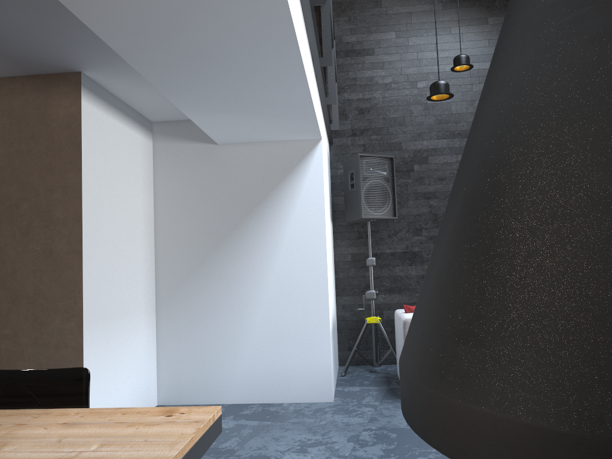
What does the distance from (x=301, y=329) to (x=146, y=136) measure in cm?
214

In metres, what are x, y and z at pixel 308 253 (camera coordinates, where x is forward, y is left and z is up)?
(4.55, -0.02, -0.21)

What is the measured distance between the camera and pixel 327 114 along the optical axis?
197 inches

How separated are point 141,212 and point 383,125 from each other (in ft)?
10.1

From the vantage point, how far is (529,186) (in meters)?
0.74

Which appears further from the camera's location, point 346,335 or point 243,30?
point 346,335

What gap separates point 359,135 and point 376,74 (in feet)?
2.49

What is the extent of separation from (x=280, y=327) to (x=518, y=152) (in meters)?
3.89

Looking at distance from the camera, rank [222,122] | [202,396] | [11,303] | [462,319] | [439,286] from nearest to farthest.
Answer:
[462,319] < [439,286] < [11,303] < [222,122] < [202,396]

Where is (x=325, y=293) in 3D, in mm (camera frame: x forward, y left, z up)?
(4510, -165, -556)

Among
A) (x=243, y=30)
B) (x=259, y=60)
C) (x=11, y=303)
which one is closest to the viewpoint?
(x=243, y=30)

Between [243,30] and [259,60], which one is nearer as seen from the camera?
[243,30]

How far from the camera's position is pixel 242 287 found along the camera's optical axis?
15.0 feet

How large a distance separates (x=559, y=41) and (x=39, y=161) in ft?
11.3

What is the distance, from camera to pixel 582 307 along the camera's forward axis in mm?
615

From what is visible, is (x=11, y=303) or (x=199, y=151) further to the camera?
(x=199, y=151)

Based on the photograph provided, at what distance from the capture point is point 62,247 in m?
3.44

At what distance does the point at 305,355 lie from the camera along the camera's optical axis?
449 centimetres

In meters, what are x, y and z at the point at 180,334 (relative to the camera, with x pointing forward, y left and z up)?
(4.60, 1.09, -0.92)

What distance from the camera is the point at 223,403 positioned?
178 inches

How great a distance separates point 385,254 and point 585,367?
5.53 meters

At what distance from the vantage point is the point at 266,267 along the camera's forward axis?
457 centimetres

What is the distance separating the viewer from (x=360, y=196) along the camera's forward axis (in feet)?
17.9
